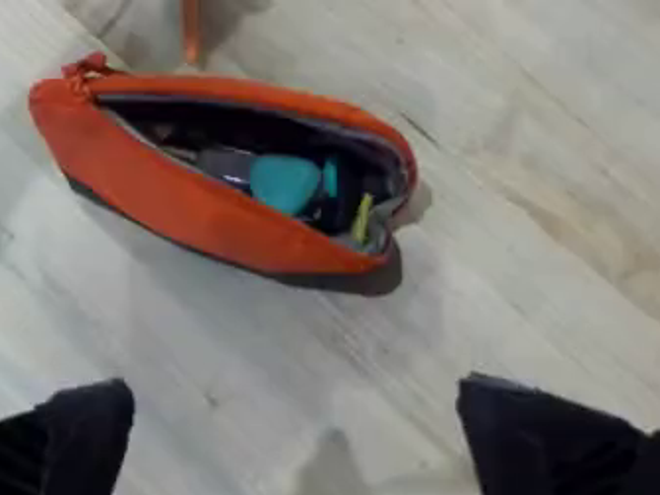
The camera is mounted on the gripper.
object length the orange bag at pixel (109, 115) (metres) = 0.220
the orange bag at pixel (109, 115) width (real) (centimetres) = 9.7
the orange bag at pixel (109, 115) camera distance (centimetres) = 38.7
